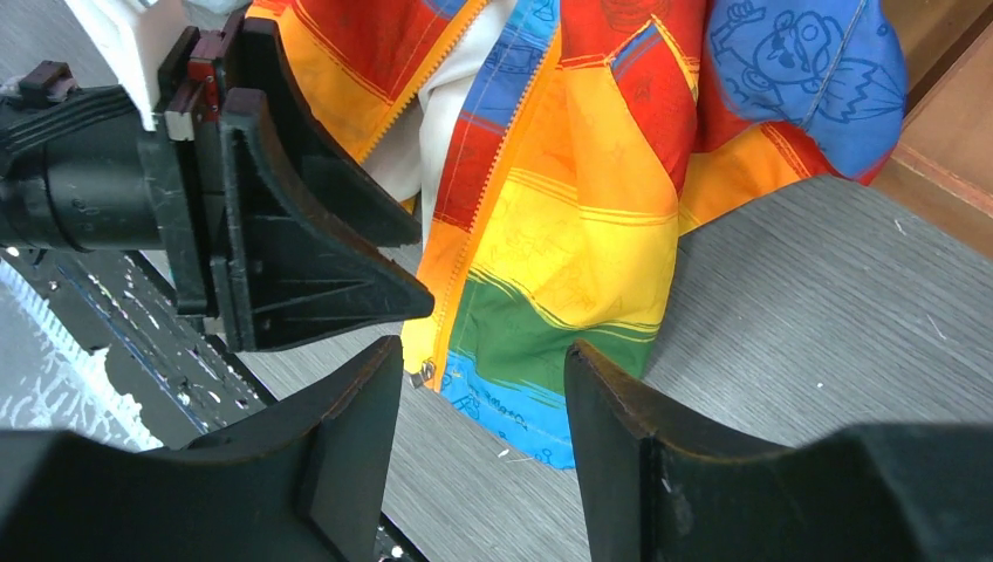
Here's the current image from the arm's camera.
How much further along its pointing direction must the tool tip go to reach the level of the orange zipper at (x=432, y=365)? I'd say 8.0 cm.
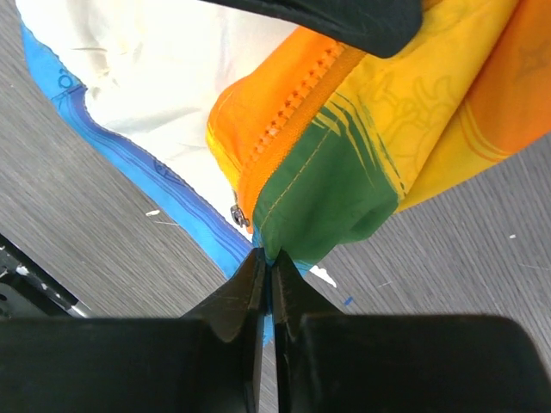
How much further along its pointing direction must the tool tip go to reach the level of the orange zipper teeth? I'd say 1.0 cm.
